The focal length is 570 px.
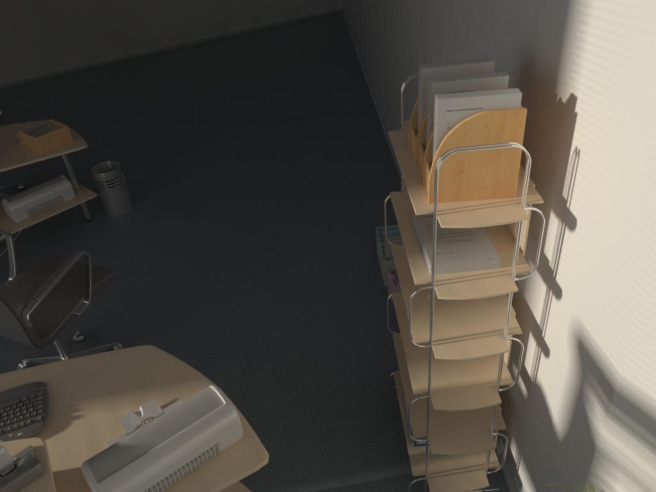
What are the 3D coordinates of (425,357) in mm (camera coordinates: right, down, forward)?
(365, 417, 2120)

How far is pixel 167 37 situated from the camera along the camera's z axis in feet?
26.5

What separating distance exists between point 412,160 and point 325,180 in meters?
2.82

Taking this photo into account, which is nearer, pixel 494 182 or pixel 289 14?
pixel 494 182

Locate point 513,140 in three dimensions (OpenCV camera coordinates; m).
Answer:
(0.48, -0.28, 1.48)

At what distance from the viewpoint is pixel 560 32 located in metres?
1.51

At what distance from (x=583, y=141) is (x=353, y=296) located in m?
2.10

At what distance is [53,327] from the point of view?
264cm

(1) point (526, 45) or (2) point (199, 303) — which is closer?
(1) point (526, 45)

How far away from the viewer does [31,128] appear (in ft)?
12.7

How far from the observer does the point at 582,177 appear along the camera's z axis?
1.47m

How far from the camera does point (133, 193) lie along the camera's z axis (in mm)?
4691

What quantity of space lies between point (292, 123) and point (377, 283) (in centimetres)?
263

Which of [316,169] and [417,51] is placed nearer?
[417,51]

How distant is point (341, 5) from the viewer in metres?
9.21

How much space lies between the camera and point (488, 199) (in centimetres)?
159

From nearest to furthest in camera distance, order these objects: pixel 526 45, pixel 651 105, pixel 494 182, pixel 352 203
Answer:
pixel 651 105
pixel 494 182
pixel 526 45
pixel 352 203

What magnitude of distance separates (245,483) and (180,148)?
363 cm

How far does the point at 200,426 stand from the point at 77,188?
3.10 meters

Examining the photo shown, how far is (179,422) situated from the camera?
1658mm

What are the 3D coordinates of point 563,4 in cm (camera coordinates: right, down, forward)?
(61, -63, 148)

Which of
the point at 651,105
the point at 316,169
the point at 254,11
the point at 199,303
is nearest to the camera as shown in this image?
the point at 651,105

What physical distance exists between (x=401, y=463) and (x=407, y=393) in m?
0.39
